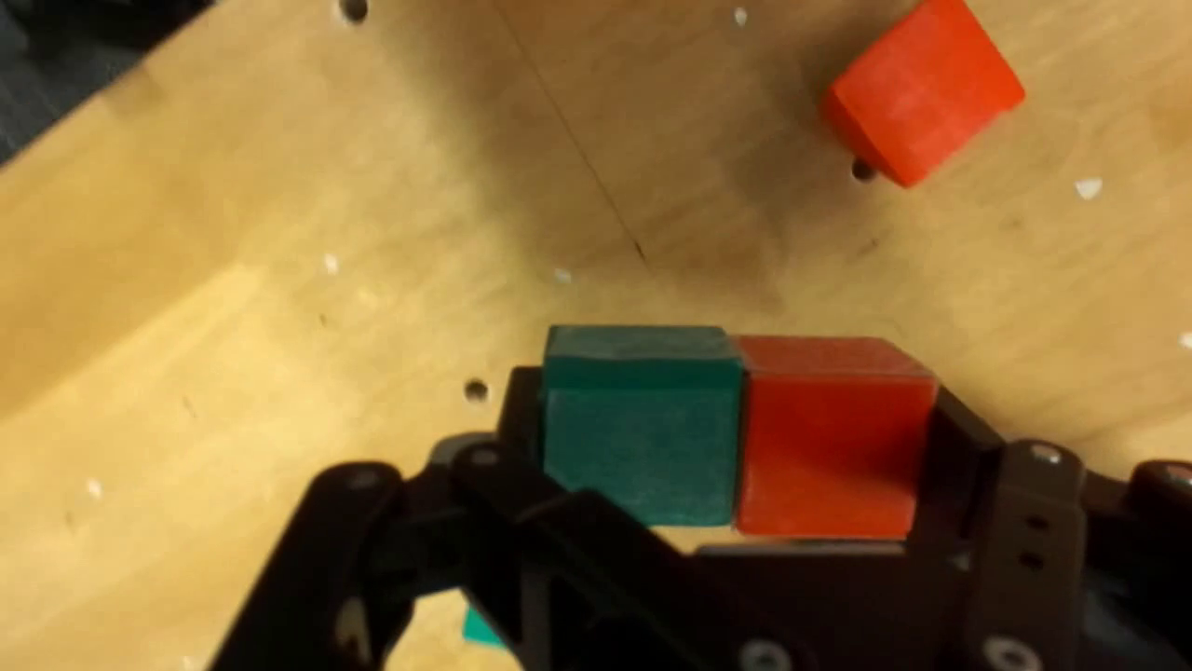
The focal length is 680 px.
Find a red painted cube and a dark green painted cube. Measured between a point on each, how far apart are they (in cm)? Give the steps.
Red painted cube: pixel (838, 392), depth ≈ 13.8 cm
Dark green painted cube: pixel (639, 380), depth ≈ 13.9 cm
Offset in the image plane ≈ 4.0 cm
Depth offset = 13.9 - 13.8 = 0.1 cm
Straight-line distance = √(offset in the image plane² + depth offset²) = √(4.0² + 0.1²) = 4.0 cm
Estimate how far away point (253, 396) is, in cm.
26.0
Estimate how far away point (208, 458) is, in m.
0.269
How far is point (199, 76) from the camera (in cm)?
22.4
